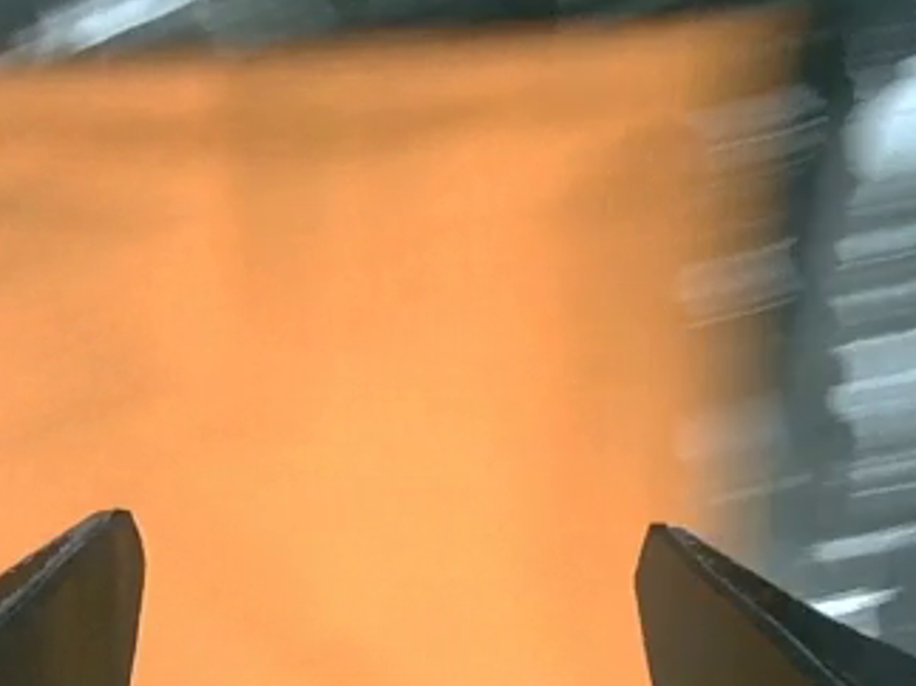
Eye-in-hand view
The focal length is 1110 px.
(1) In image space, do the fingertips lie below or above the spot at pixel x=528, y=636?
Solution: above
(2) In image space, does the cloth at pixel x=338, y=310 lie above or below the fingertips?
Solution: above
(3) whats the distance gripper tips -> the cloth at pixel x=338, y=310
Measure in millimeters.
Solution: ~125 millimeters
